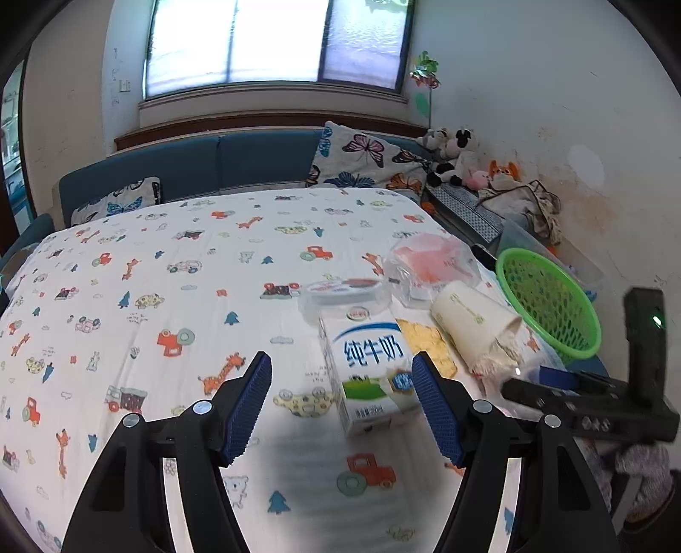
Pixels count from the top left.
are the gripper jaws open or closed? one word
open
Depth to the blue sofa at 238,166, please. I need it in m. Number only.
1.082
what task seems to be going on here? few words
picking up the milk carton
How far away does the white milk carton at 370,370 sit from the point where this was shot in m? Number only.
0.186
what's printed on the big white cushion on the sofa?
It has colorful butterflies printed on it.
